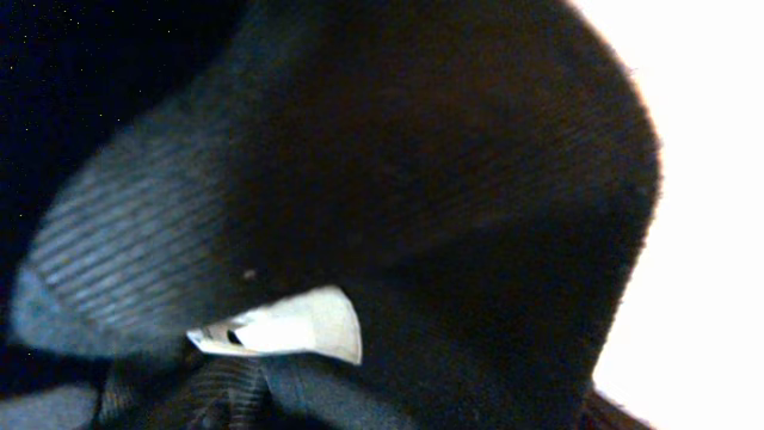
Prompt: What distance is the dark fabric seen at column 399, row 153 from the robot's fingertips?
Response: 0.057m

